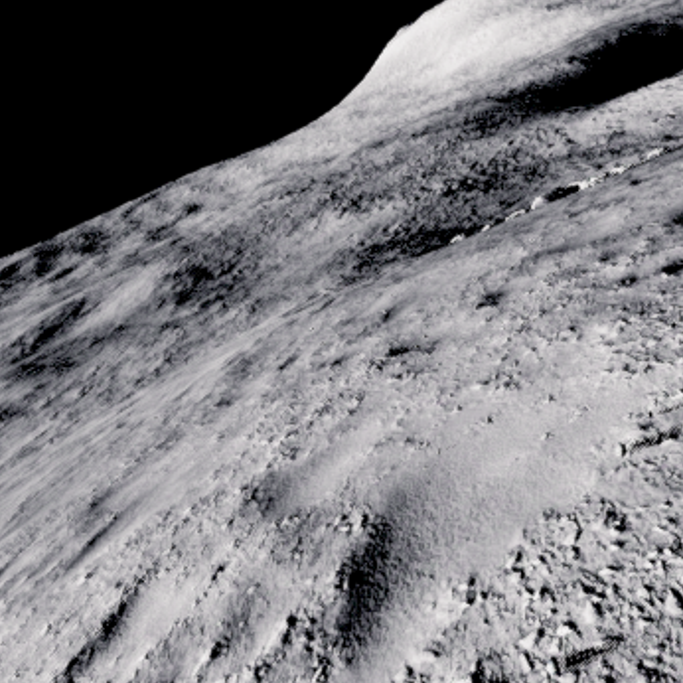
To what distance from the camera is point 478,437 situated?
10.9 ft

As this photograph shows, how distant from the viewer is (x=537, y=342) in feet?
13.8

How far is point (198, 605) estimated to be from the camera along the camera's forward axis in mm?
3527

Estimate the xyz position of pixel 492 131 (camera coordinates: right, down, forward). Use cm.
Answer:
(1863, -2598, 7317)

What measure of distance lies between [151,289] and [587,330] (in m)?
72.3

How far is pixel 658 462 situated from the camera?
217 cm

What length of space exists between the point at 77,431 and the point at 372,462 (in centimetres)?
2398

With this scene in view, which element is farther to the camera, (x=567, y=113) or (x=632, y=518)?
(x=567, y=113)

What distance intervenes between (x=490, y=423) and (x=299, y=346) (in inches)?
287

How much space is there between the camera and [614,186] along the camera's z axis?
31.6ft

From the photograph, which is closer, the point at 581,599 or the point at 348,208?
the point at 581,599

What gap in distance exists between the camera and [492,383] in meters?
3.96

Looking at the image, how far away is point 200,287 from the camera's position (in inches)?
2491

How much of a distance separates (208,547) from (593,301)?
2994mm

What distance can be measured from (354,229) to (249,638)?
53798 millimetres

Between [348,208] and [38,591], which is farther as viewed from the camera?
[348,208]

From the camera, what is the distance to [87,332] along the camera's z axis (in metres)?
66.1

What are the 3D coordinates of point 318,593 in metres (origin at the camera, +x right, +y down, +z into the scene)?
(-0.07, 1.01, 2.84)

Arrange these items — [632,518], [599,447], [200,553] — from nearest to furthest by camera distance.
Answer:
[632,518] < [599,447] < [200,553]

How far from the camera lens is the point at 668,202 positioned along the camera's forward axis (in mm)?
6018

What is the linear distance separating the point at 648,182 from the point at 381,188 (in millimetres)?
64259

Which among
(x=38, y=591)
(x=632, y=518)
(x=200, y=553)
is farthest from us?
(x=38, y=591)

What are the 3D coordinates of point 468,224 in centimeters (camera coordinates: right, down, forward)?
(760, -705, 3617)
